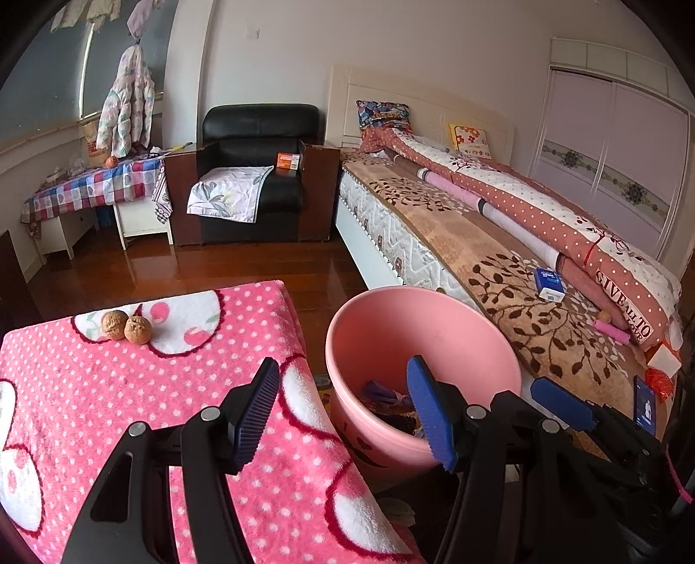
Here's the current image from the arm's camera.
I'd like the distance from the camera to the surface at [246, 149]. 155.3 cm
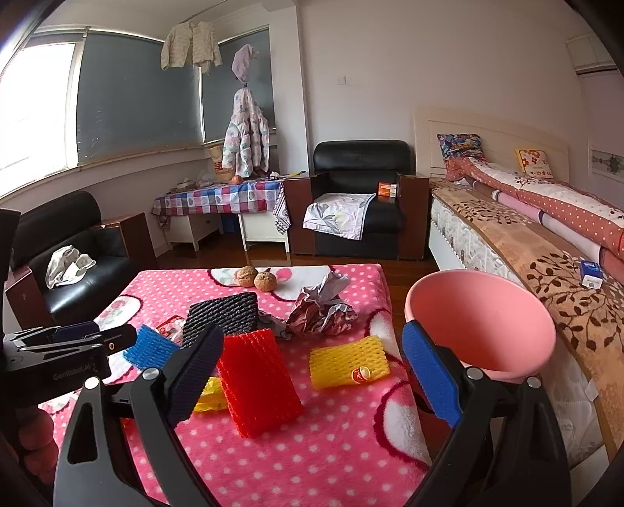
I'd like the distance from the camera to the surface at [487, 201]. 91.5 cm
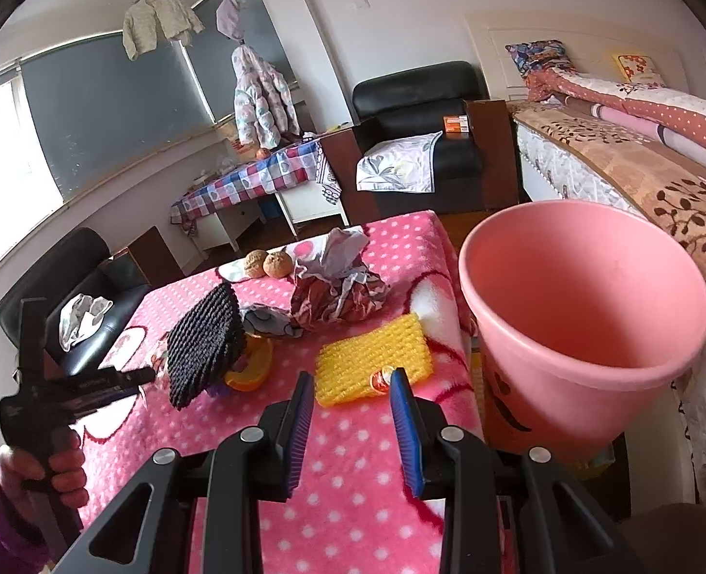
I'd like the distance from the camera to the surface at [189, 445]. 20.4 cm
